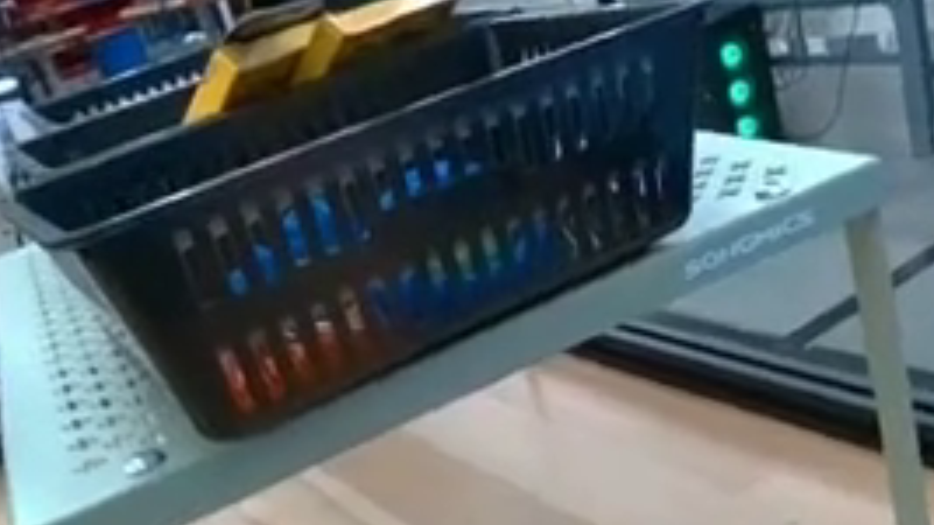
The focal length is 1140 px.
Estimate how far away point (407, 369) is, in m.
0.254
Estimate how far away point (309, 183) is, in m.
0.223
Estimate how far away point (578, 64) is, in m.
0.246
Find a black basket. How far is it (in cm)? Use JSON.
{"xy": [302, 236], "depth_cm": 22.5}
